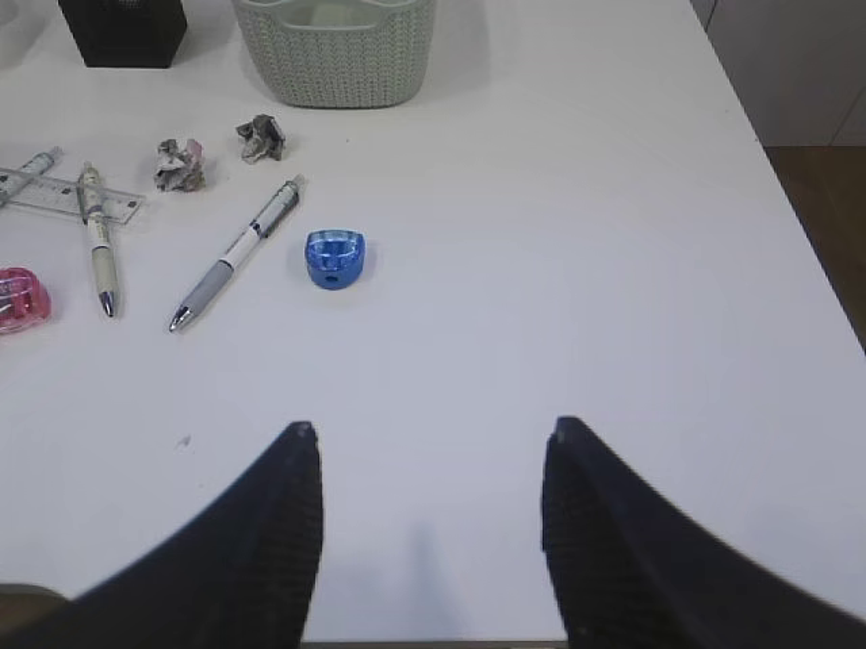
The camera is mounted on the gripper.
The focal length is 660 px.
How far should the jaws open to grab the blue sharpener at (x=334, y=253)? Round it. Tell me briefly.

Best guess: 4 cm.

